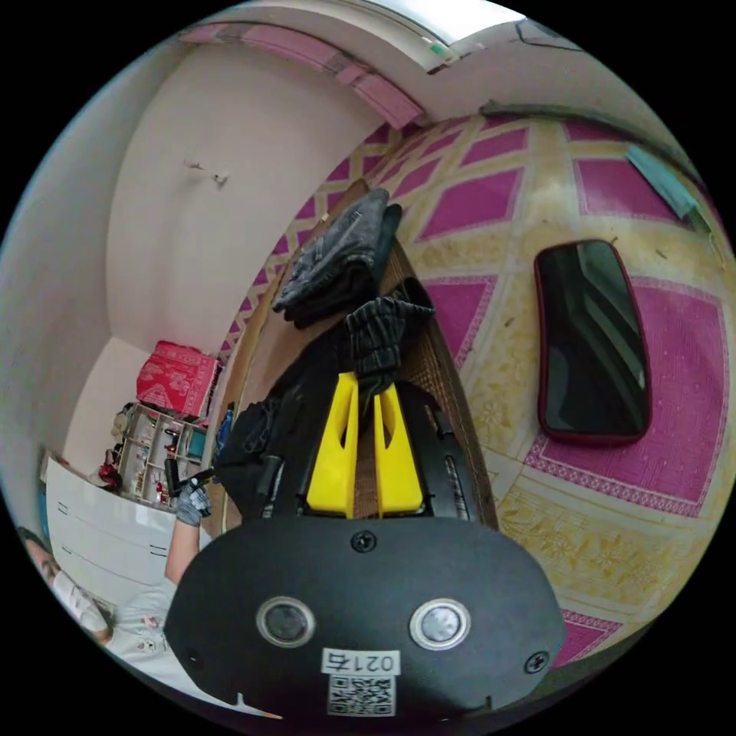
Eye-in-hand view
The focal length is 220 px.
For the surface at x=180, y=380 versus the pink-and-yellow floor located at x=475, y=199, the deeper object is the surface at x=180, y=380.
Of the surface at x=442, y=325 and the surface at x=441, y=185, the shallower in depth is the surface at x=442, y=325.
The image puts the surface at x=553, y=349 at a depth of 17 cm.
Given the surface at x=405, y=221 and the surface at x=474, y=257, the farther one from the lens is the surface at x=405, y=221.
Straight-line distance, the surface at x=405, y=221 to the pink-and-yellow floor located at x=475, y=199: 21 cm.
